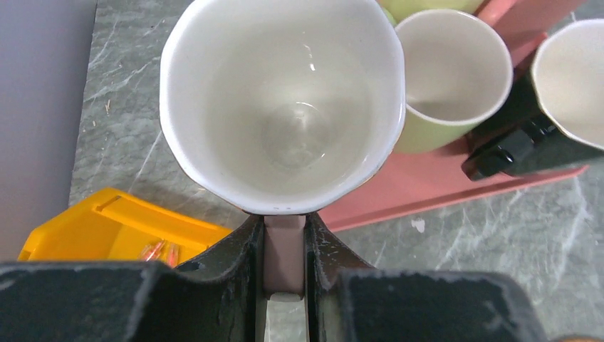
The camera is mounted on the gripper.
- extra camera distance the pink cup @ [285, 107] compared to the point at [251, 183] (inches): 1.3
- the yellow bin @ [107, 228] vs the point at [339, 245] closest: point at [339, 245]
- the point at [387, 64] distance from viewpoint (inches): 4.1
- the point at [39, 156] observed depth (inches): 11.0
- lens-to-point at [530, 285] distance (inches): 10.2
